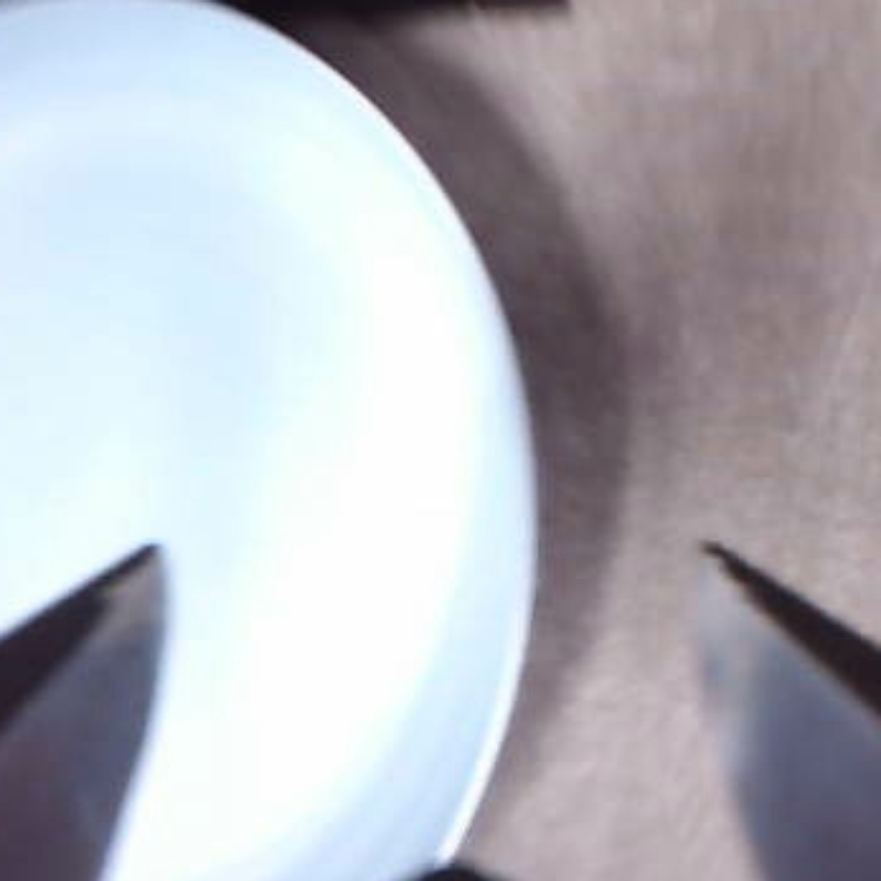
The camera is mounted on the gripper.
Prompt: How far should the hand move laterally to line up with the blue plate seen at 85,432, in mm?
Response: 74 mm left

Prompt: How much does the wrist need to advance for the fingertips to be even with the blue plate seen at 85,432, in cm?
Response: 10.6 cm

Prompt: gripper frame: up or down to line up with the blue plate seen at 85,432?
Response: down

